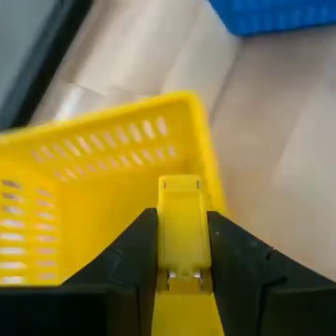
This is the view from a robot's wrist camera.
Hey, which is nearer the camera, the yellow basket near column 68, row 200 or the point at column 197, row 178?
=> point at column 197, row 178
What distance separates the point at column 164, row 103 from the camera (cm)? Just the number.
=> 13.8
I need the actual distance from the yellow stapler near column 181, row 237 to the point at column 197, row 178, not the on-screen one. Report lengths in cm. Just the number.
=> 2.3
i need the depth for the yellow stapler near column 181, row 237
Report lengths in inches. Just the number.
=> 3.6
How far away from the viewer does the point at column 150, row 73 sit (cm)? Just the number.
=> 21.3
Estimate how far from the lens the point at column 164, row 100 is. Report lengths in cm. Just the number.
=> 13.8
